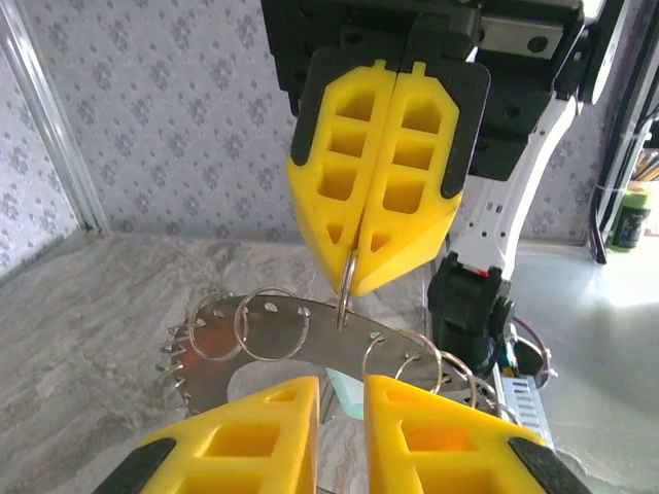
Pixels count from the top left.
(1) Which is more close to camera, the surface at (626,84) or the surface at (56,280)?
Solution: The surface at (626,84).
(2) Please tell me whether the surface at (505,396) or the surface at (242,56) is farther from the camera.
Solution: The surface at (242,56).
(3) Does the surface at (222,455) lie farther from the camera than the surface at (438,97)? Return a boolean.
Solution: False
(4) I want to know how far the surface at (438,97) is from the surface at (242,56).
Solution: Around 65.6 cm.
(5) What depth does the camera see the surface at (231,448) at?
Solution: Around 7.2 cm.
